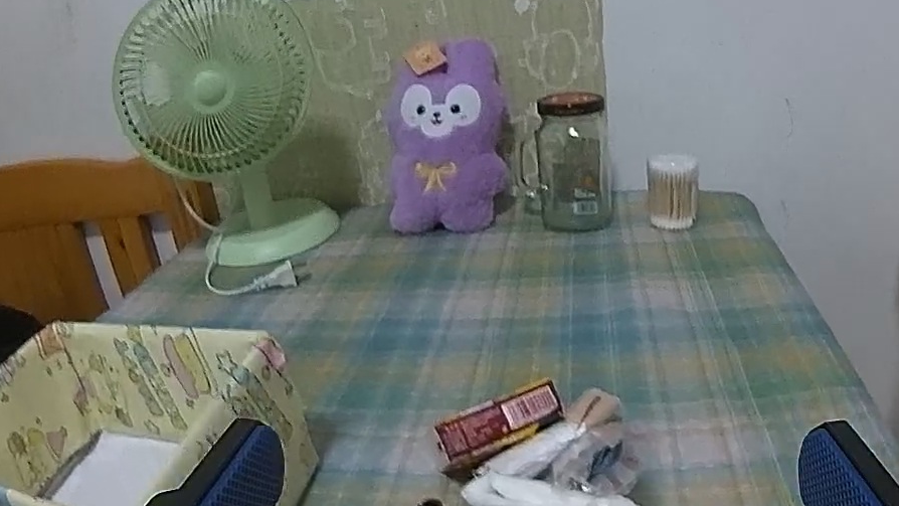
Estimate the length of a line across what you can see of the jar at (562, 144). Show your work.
Actual size ≈ 14.8 cm
Opposite edges: (560, 93), (568, 230)
Size in pixels = √((568 - 560)² + (230 - 93)²) = 137 px
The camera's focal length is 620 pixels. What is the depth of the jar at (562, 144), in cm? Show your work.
Depth = focal length × actual size / size in pixels = 620 × 14.8 / 137 = 67.0 cm
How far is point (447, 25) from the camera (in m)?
0.710
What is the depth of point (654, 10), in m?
0.688
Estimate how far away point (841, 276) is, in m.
0.807
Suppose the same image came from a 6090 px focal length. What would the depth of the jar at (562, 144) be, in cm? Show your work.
Depth = focal length × actual size / size in pixels = 6090 × 14.8 / 137 = 657.9 cm
